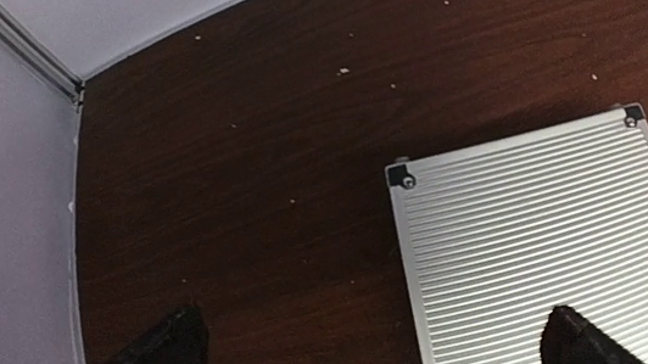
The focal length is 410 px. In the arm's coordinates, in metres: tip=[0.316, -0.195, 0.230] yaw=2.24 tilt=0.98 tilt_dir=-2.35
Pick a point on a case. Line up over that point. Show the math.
Case: pixel (554, 245)
Spot straight below the gripper: (419, 341)
Offset right in the image ≈ 0.090 m
Offset up in the image ≈ 0.054 m
Image right, in the arm's axes = (cos(yaw), sin(yaw)) = (cos(2.24), sin(2.24)) = (-0.620, 0.784)
Image up, in the arm's axes = (-sin(yaw), cos(yaw)) = (-0.784, -0.620)
Move = offset right * image right + offset up * image up = 0.090 * (-0.620, 0.784) + 0.054 * (-0.784, -0.620) = (-0.098, 0.037) m
Target = tip + move = (0.316, -0.195) + (-0.098, 0.037) = (0.218, -0.158) m
Length of the move = sqrt((-0.098)^2 + 0.037^2) = 0.105 m
Already lined up (within 0.02 m)? 0.105 >= 0.02, so no
